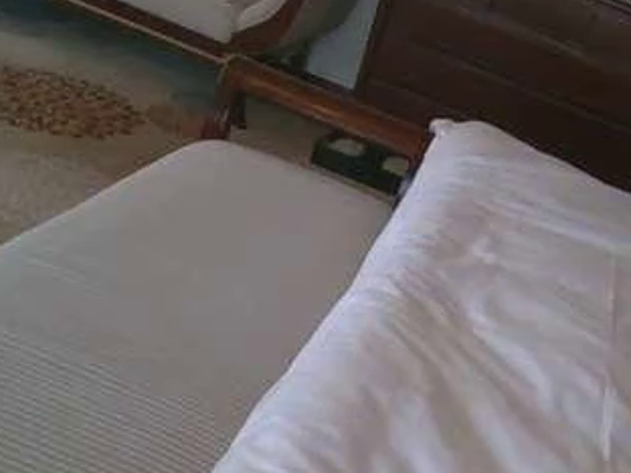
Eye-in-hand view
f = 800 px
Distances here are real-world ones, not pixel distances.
> How far is it from the spot at (575, 443) over to the spot at (375, 91)? Reply in plain English.
Roughly 2.52 m in a straight line.
> How much distance lies between the spot at (9, 360) and the spot at (102, 296), point to point? Reply in plain English.
I'd say 0.18 m.
> What's the camera's distance to the spot at (102, 296)? Reply in plain English.
1.07 m.
> What distance separates the spot at (575, 443) from the camera? Reply in plain English.
Close to 0.73 m.
> Who's farther from the camera here, the spot at (174, 65) or the spot at (9, 360)? Reply in plain English.
The spot at (174, 65), by depth.
> Distance of the spot at (375, 91) from the lens? Reply in plain English.
It's about 3.14 m away.
> How far are the spot at (174, 65) and the spot at (114, 191) from each other? Reply in plain English.
Approximately 2.16 m.
